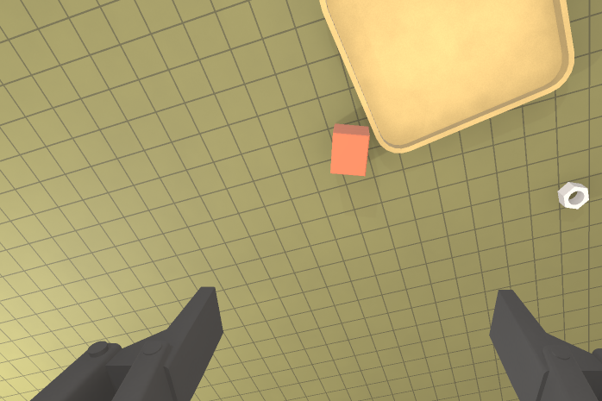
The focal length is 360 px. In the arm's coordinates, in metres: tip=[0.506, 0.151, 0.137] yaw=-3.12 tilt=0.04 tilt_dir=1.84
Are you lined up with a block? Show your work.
Block: pixel (349, 149)
Going straight down, the gripper lands at: (355, 168)
Gap right in the picture ≈ -0.004 m
Gap up in the picture ≈ 0.015 m
Picture right, in the arm's axes = (cos(yaw), sin(yaw)) = (cos(-3.12), sin(-3.12)) = (-1.000, -0.022)
Picture up, in the arm's axes = (-sin(yaw), cos(yaw)) = (0.022, -1.000)
Move = gap right × picture right + gap up × picture up = -0.004 × (-1.000, -0.022) + 0.015 × (0.022, -1.000) = (0.004, -0.015) m
Target = tip + move = (0.506, 0.151) + (0.004, -0.015) = (0.510, 0.136) m
Distance to move = √(0.004² + (-0.015)²) = 0.016 m
Lined up (within 0.02 m)? 0.016 < 0.02, so yes
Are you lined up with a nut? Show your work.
Nut: pixel (577, 199)
Going straight down, the gripper lands at: (355, 168)
Gap right in the picture ≈ 0.188 m
Gap up in the picture ≈ -0.036 m
Picture right, in the arm's axes = (cos(yaw), sin(yaw)) = (cos(-3.12), sin(-3.12)) = (-1.000, -0.022)
Picture up, in the arm's axes = (-sin(yaw), cos(yaw)) = (0.022, -1.000)
Move = gap right × picture right + gap up × picture up = 0.188 × (-1.000, -0.022) + (-0.036) × (0.022, -1.000) = (-0.189, 0.032) m
Target = tip + move = (0.506, 0.151) + (-0.189, 0.032) = (0.317, 0.183) m
Distance to move = √((-0.189)² + 0.032²) = 0.192 m
Lined up (within 0.02 m)? 0.192 ≥ 0.02, so no
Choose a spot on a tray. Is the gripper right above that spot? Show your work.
Tray: pixel (448, 60)
Going straight down, the gripper lands at: (355, 168)
Gap right in the picture ≈ 0.067 m
Gap up in the picture ≈ 0.073 m
Picture right, in the arm's axes = (cos(yaw), sin(yaw)) = (cos(-3.12), sin(-3.12)) = (-1.000, -0.022)
Picture up, in the arm's axes = (-sin(yaw), cos(yaw)) = (0.022, -1.000)
Move = gap right × picture right + gap up × picture up = 0.067 × (-1.000, -0.022) + 0.073 × (0.022, -1.000) = (-0.065, -0.074) m
Target = tip + move = (0.506, 0.151) + (-0.065, -0.074) = (0.441, 0.077) m
Distance to move = √((-0.065)² + (-0.074)²) = 0.098 m
Lined up (within 0.02 m)? 0.098 ≥ 0.02, so no
